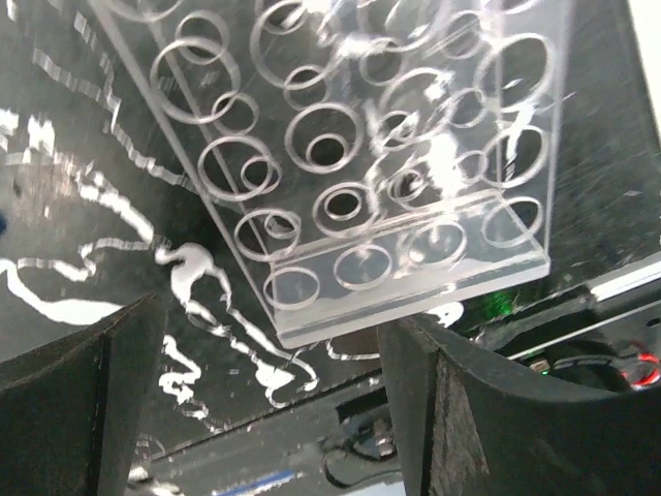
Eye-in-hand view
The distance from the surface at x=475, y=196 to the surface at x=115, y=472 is 0.13 m.
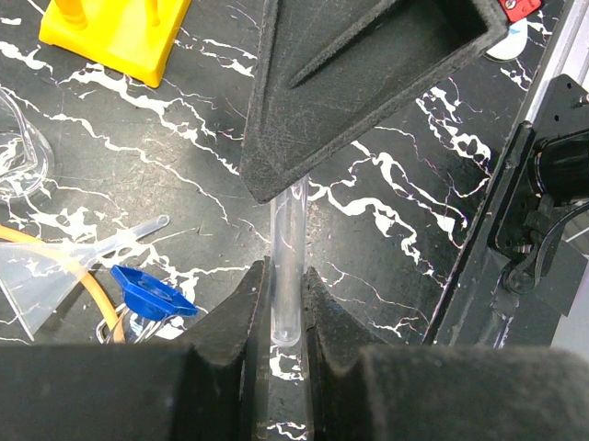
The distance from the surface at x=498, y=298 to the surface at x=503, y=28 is 0.32 m.
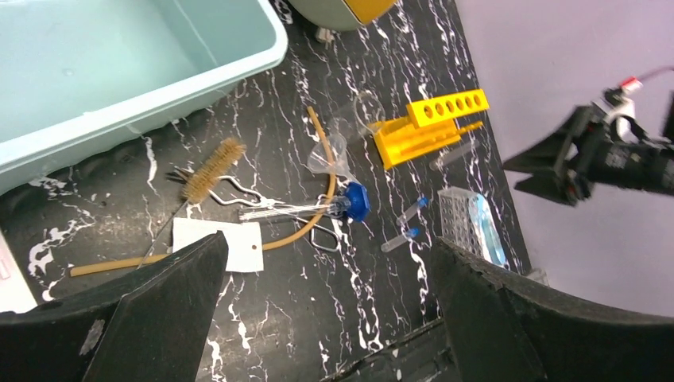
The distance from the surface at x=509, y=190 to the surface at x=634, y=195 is 0.23 m.
